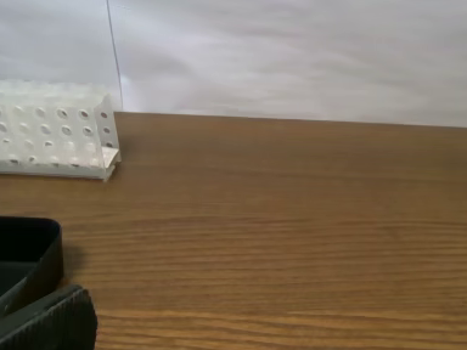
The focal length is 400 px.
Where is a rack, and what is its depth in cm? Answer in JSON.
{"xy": [20, 129], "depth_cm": 41.8}
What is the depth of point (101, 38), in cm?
55.1
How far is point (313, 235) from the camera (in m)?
0.391
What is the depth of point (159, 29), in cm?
54.8
